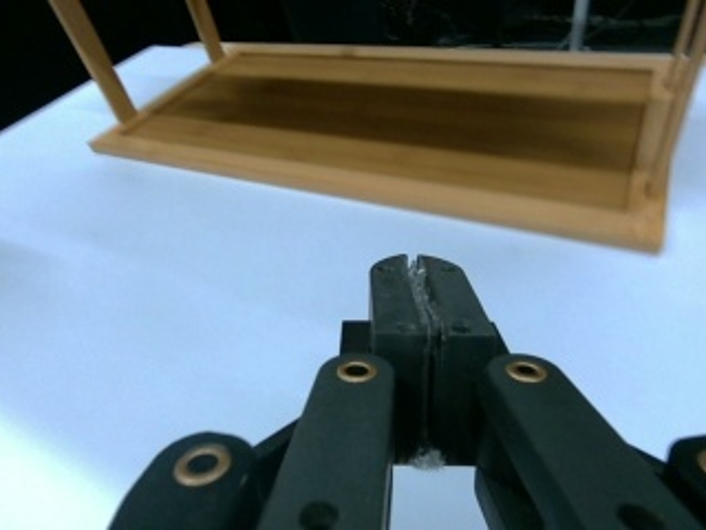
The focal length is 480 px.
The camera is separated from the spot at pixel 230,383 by 0.24m.
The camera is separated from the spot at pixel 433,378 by 0.08m.
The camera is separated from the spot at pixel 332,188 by 0.33m.
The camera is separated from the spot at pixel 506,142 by 0.33m.
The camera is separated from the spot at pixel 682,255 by 0.24m.
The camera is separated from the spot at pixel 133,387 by 0.25m.
